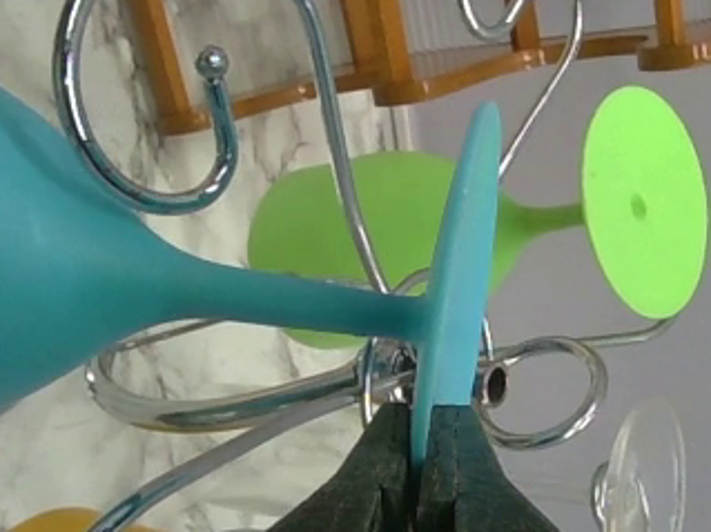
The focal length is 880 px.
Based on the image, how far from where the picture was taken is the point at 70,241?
0.15 meters

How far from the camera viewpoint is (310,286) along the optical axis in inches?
6.04

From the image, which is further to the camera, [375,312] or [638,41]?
[638,41]

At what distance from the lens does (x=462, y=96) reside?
67.7 cm

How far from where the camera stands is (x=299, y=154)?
2.049 ft

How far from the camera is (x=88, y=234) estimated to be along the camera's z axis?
151 mm

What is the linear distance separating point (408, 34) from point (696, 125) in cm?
20.9

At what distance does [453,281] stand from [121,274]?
2.18 inches

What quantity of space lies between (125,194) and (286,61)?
0.47 metres

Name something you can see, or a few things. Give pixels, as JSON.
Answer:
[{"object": "silver wine glass rack", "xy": [72, 54]}]

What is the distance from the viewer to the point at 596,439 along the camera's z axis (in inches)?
26.49

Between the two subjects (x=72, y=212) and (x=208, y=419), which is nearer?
(x=72, y=212)

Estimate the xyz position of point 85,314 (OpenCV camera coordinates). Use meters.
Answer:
(-0.044, 0.008, 0.152)

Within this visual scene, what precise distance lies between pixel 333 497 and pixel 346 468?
0.01 metres

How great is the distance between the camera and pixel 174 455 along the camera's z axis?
0.56 metres

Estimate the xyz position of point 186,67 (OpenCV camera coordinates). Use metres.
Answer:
(-0.101, -0.120, 0.555)

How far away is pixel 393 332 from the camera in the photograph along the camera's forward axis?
0.15 m

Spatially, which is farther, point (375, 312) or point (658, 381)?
point (658, 381)
